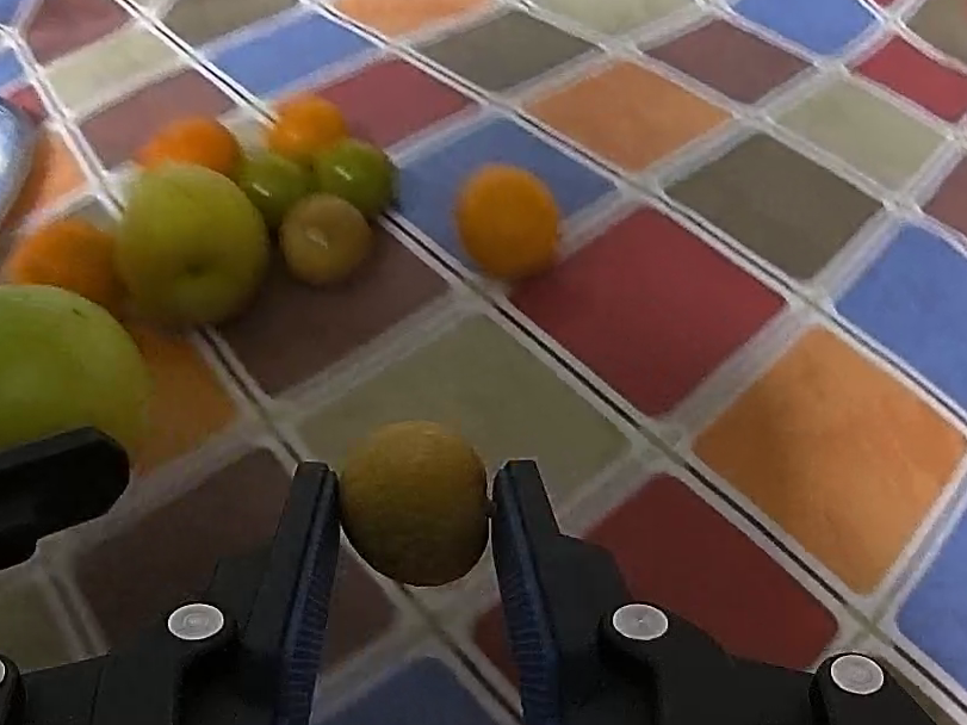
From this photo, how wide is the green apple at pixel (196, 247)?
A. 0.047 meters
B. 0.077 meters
A
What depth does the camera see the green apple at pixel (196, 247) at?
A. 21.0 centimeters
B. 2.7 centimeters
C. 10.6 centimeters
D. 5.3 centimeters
A
